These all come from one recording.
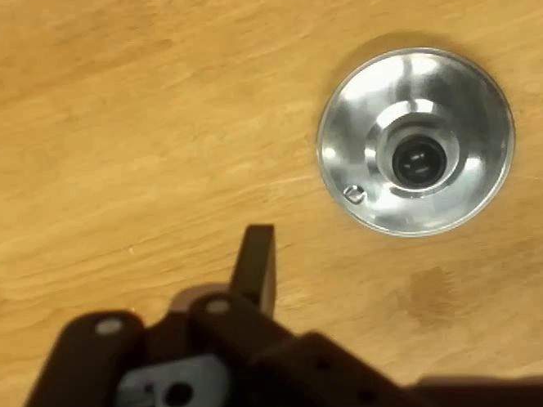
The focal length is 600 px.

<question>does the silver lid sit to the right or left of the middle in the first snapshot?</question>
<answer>right</answer>
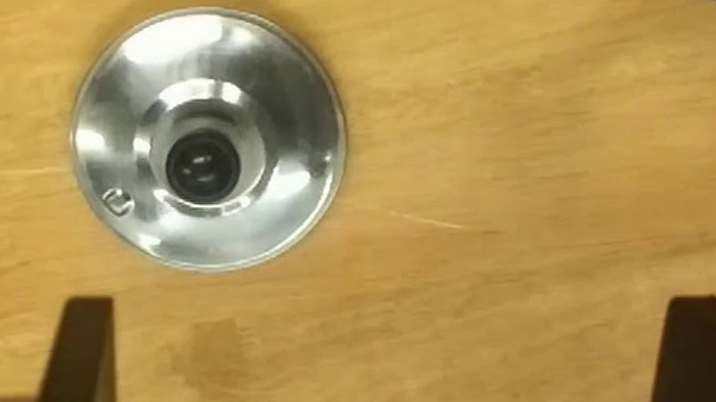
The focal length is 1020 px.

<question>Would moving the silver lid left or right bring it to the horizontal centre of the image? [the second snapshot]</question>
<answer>right</answer>
